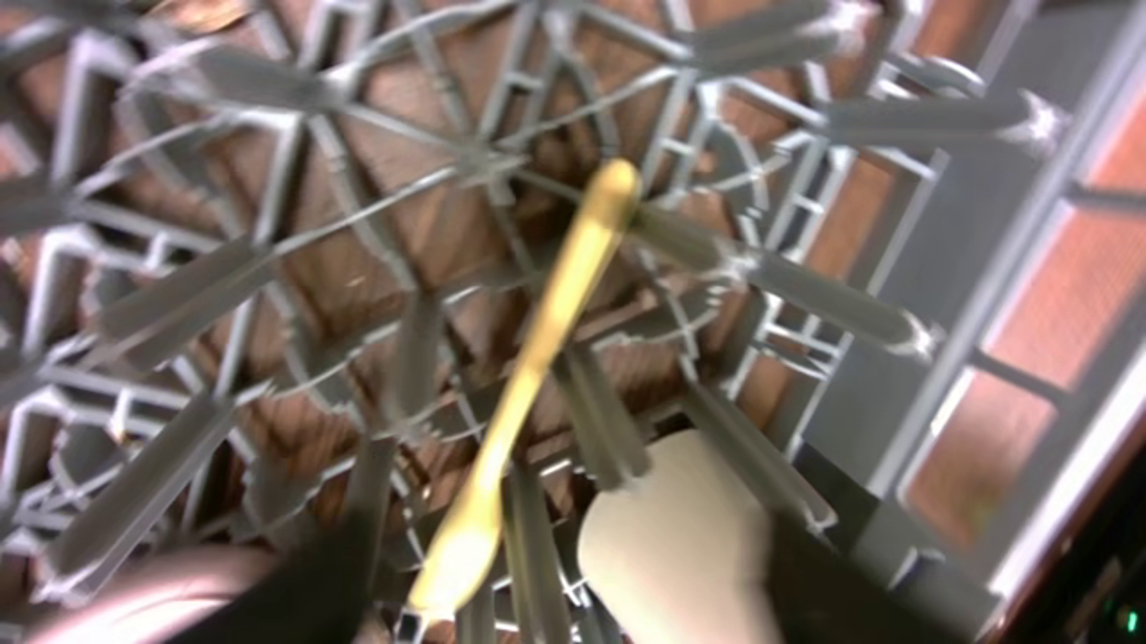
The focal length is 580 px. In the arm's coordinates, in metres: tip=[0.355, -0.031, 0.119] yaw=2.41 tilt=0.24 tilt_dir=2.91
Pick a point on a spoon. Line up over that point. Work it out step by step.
Spoon: at (529, 383)
Where the gripper would land: (497, 315)
Offset right in the image ≈ 0.007 m
Offset up in the image ≈ -0.014 m
Image right, in the arm's axes = (cos(yaw), sin(yaw)) = (cos(2.41), sin(2.41)) = (-0.744, 0.668)
Image up, in the arm's axes = (-sin(yaw), cos(yaw)) = (-0.668, -0.744)
Move = offset right · image right + offset up · image up = 0.007 · (-0.744, 0.668) + (-0.014) · (-0.668, -0.744) = (0.004, 0.015) m
Target = tip + move = (0.355, -0.031) + (0.004, 0.015) = (0.359, -0.016) m
Distance to move = √(0.004² + 0.015²) = 0.016 m
Lined up before moving (within 0.02 m)? 0.016 < 0.02, so yes
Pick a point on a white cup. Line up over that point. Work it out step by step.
White cup: at (672, 539)
Where the gripper would land: (497, 315)
Offset right in the image ≈ 0.045 m
Offset up in the image ≈ -0.054 m
Image right, in the arm's axes = (cos(yaw), sin(yaw)) = (cos(2.41), sin(2.41)) = (-0.744, 0.668)
Image up, in the arm's axes = (-sin(yaw), cos(yaw)) = (-0.668, -0.744)
Move = offset right · image right + offset up · image up = 0.045 · (-0.744, 0.668) + (-0.054) · (-0.668, -0.744) = (0.003, 0.070) m
Target = tip + move = (0.355, -0.031) + (0.003, 0.070) = (0.358, 0.039) m
Distance to move = √(0.003² + 0.070²) = 0.070 m
Lined up before moving (within 0.02 m)? 0.070 ≥ 0.02, so no
